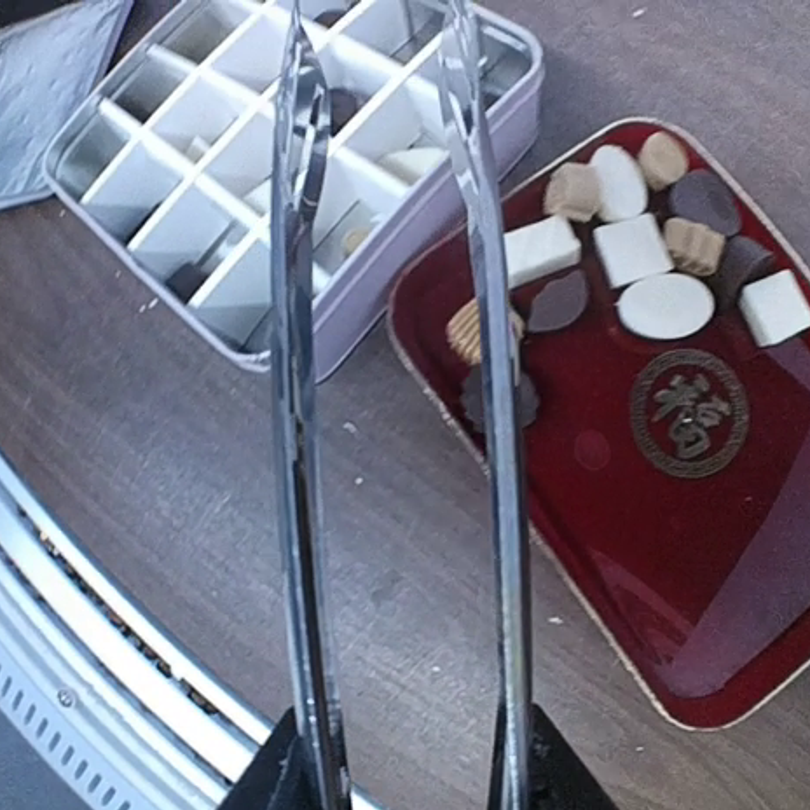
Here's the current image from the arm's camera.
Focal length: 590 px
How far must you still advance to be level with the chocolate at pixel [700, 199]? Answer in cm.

18.1 cm

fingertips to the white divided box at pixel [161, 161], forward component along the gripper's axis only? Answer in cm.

20.6 cm

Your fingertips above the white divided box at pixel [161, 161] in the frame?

no

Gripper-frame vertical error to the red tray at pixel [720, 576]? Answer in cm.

down by 6.6 cm

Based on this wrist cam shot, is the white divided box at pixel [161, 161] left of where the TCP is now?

yes

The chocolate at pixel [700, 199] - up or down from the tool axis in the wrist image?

up

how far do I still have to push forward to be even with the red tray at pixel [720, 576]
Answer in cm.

11.5 cm

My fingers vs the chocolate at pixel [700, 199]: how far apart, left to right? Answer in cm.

right by 12.7 cm

